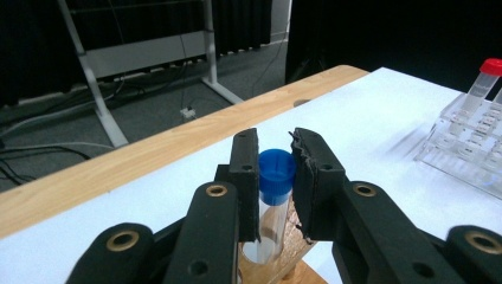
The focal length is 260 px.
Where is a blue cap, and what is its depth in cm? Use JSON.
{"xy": [277, 166], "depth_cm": 9.1}
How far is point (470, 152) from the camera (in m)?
0.289
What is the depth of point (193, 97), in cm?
171.5
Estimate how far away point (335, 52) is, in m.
1.364
